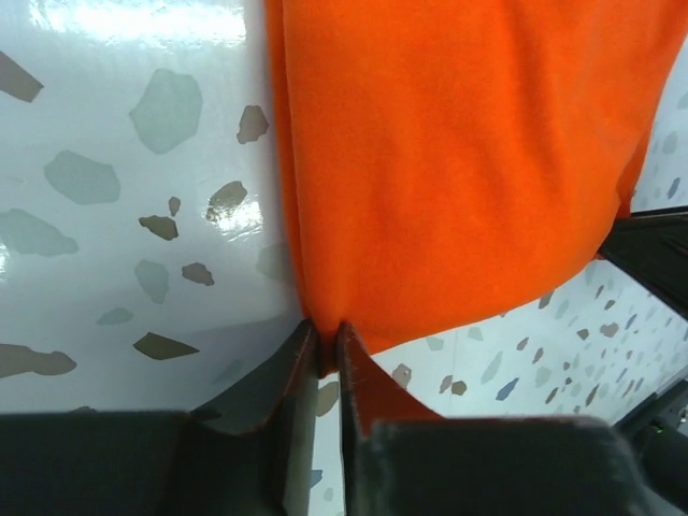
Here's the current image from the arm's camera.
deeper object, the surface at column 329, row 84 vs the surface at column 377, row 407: surface at column 329, row 84
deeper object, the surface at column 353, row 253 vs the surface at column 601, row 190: surface at column 601, row 190
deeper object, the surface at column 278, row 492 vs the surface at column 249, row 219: surface at column 249, row 219
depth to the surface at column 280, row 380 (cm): 9.2
